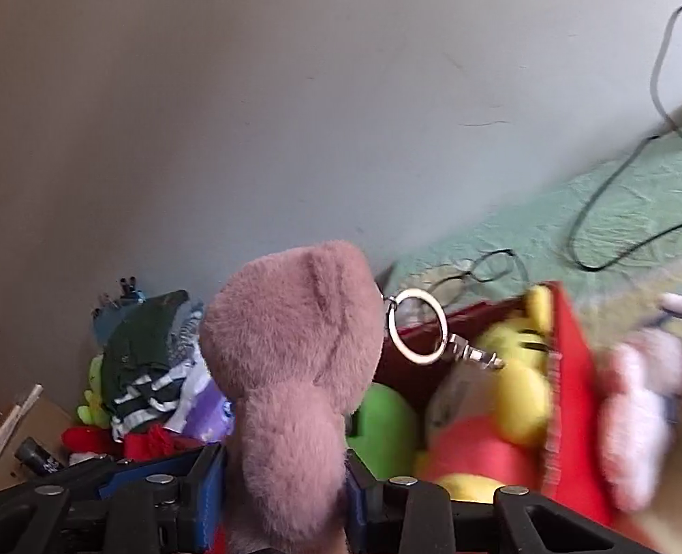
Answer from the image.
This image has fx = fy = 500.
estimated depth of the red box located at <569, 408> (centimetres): 25
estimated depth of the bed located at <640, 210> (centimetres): 51
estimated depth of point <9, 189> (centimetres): 105
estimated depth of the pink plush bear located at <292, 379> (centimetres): 13
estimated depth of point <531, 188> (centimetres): 71
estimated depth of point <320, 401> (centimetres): 13
